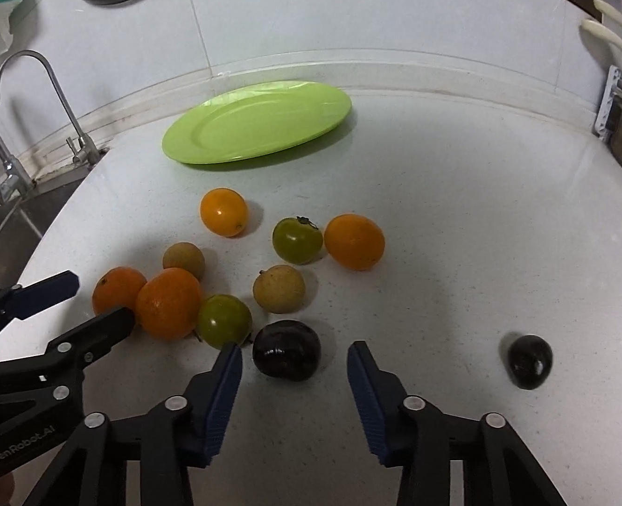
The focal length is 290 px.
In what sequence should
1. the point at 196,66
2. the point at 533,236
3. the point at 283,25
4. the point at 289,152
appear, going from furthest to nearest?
1. the point at 196,66
2. the point at 283,25
3. the point at 289,152
4. the point at 533,236

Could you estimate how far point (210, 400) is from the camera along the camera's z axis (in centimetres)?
7.3

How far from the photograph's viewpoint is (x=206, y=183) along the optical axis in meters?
0.242

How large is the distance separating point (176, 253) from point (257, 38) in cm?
34.7

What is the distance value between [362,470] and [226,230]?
15.7 centimetres

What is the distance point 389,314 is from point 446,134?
22.9 cm

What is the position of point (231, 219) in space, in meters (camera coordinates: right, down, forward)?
(-0.050, -0.022, 0.177)

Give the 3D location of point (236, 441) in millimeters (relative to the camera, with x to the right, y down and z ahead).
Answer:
(-34, 87, 109)

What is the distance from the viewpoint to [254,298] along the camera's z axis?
16.0cm

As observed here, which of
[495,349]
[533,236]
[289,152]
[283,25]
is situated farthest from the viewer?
[283,25]

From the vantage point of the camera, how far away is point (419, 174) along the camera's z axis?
22.4 cm

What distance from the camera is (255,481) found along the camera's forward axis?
97 mm

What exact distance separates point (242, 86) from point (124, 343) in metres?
0.377

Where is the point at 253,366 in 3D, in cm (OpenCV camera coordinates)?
(-2.9, 5.6, 13.4)

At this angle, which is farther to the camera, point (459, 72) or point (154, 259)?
point (459, 72)

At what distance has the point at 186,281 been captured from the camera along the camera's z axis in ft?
0.445

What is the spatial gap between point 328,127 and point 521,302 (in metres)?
0.209

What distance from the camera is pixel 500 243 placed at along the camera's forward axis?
0.561ft

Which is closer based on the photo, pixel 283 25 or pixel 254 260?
pixel 254 260

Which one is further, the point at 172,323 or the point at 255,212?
the point at 255,212

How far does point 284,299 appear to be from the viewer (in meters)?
0.138

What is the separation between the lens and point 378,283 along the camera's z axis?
16.0cm

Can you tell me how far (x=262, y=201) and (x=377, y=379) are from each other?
0.538ft
